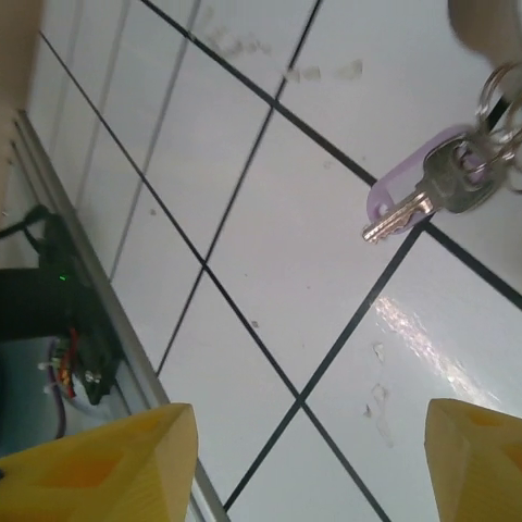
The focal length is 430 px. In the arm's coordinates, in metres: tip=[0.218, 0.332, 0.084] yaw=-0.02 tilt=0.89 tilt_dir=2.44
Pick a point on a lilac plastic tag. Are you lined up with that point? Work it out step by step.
Lilac plastic tag: at (394, 190)
Where the gripper would land if lowered vertically: (459, 371)
Error right in the picture ≈ -0.022 m
Error up in the picture ≈ 0.065 m
Picture right, in the arm's axes = (cos(yaw), sin(yaw)) = (cos(-0.02), sin(-0.02)) = (1.000, -0.020)
Picture up, in the arm's axes = (-sin(yaw), cos(yaw)) = (0.020, 1.000)
Move = error right × picture right + error up × picture up = -0.022 × (1.000, -0.020) + 0.065 × (0.020, 1.000) = (-0.021, 0.065) m
New position = tip + move = (0.218, 0.332) + (-0.021, 0.065) = (0.197, 0.397) m
Length of the move = √((-0.021)² + 0.065²) = 0.068 m
Lined up (within 0.02 m)? 0.068 ≥ 0.02, so no
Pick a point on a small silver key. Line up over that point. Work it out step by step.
Small silver key: at (432, 196)
Where the gripper would land if lowered vertically: (459, 371)
Error right in the picture ≈ -0.006 m
Error up in the picture ≈ 0.060 m
Picture right, in the arm's axes = (cos(yaw), sin(yaw)) = (cos(-0.02), sin(-0.02)) = (1.000, -0.020)
Picture up, in the arm's axes = (-sin(yaw), cos(yaw)) = (0.020, 1.000)
Move = error right × picture right + error up × picture up = -0.006 × (1.000, -0.020) + 0.060 × (0.020, 1.000) = (-0.005, 0.060) m
New position = tip + move = (0.218, 0.332) + (-0.005, 0.060) = (0.213, 0.392) m
Length of the move = √((-0.005)² + 0.060²) = 0.060 m
Lined up already (within 0.02 m)? 0.060 ≥ 0.02, so no
